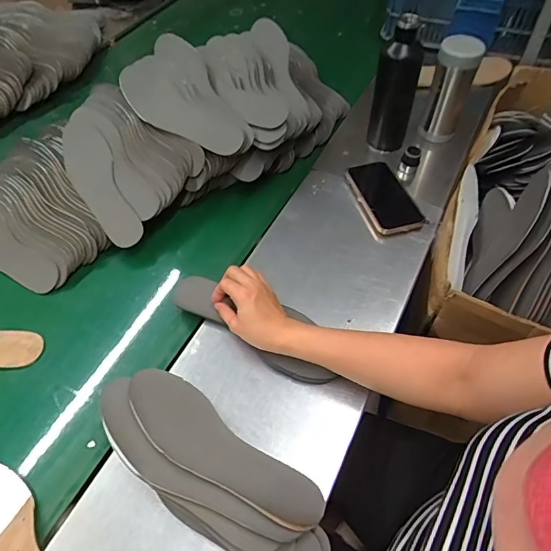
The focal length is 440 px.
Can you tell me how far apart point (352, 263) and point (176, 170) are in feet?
1.084

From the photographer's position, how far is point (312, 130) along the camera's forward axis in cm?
84.4

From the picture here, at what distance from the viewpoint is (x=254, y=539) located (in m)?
0.434

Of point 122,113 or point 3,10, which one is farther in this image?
point 3,10

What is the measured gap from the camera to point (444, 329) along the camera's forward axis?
2.084 ft

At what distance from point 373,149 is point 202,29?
724 mm

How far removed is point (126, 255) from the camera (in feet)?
2.422

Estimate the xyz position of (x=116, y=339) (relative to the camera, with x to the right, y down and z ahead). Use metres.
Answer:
(-0.230, 0.093, 0.638)

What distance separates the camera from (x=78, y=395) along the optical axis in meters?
0.591

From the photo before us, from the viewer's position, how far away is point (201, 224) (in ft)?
2.608

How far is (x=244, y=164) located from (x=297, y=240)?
0.567 feet

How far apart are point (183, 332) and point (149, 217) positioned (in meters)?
0.204

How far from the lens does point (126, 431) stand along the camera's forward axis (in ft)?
1.559

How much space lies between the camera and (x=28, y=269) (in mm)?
710

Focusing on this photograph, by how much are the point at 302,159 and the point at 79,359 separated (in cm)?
51.8

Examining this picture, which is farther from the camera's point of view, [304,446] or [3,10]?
[3,10]

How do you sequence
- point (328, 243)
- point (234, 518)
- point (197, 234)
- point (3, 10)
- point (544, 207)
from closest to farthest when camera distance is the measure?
point (234, 518) < point (544, 207) < point (328, 243) < point (197, 234) < point (3, 10)

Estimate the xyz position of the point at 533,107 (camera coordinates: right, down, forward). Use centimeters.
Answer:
(54.8, -35.7, 93.8)

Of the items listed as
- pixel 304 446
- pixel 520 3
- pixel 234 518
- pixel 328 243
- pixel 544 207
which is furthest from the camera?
pixel 520 3

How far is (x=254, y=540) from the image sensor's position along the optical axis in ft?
1.421

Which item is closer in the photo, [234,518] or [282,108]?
[234,518]

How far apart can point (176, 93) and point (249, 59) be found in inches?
6.33

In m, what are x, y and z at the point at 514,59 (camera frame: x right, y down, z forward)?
(0.541, -0.489, 1.000)
